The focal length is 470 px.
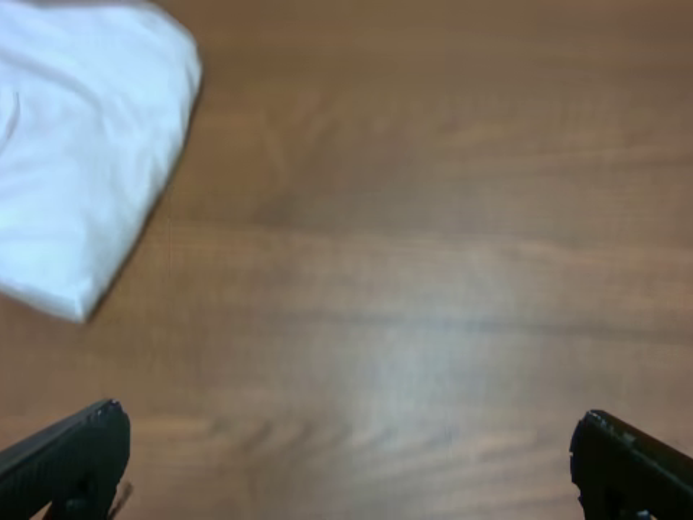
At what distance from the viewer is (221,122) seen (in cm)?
45.3

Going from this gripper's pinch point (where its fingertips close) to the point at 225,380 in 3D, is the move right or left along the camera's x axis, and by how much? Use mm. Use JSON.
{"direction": "left", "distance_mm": 96}

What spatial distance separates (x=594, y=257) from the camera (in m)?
0.411

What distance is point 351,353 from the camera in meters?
0.380

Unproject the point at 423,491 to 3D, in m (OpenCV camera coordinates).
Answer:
(0.058, 0.173, 0.346)

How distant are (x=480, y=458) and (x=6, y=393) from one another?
371 mm

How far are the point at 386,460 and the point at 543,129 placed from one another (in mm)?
339

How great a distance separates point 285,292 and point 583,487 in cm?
32.1

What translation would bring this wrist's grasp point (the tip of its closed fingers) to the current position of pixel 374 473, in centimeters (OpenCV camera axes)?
(2.1, 12.6, 25.5)

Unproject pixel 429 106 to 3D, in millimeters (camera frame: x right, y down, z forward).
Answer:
(82, -152, 462)

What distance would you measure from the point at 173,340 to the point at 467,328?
24.0 centimetres

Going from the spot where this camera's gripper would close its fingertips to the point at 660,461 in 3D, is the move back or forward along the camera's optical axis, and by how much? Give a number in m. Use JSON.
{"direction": "back", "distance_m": 0.025}

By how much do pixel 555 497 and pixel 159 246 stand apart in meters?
0.376

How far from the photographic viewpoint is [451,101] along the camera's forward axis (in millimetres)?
464

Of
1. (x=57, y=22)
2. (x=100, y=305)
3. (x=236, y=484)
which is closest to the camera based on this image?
(x=236, y=484)

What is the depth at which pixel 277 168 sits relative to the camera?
1.431ft

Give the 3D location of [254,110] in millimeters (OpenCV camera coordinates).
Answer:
(-89, -145, 458)

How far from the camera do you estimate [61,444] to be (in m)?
0.075

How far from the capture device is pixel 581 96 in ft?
1.538

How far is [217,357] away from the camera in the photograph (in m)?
0.378

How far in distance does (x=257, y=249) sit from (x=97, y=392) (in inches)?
6.64

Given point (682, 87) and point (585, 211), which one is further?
point (682, 87)

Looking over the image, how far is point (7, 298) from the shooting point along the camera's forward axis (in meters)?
0.392

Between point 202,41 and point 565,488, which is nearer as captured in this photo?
point 565,488

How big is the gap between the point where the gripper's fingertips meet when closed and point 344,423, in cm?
28.2

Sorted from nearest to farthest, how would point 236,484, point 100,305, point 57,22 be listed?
point 236,484, point 100,305, point 57,22

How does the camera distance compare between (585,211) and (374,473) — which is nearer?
(374,473)
